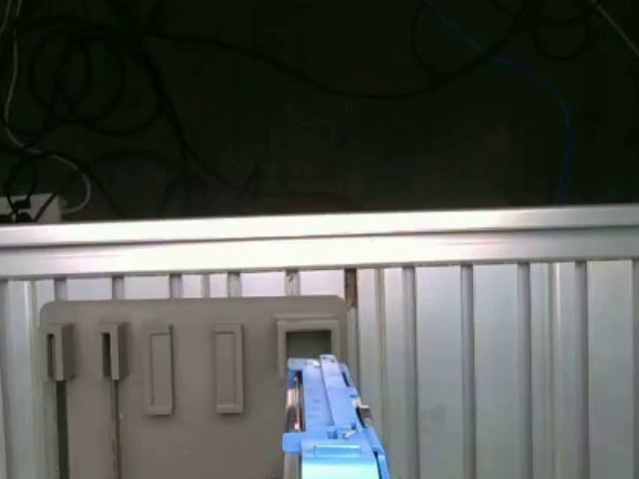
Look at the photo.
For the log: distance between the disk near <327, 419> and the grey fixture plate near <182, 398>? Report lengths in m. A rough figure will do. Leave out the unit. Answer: 0.25
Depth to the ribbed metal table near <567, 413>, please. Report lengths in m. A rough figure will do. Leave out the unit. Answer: 0.42
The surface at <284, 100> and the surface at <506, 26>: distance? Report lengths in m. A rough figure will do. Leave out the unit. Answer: 0.48
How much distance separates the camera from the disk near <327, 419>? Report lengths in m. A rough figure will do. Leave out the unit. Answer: 0.17
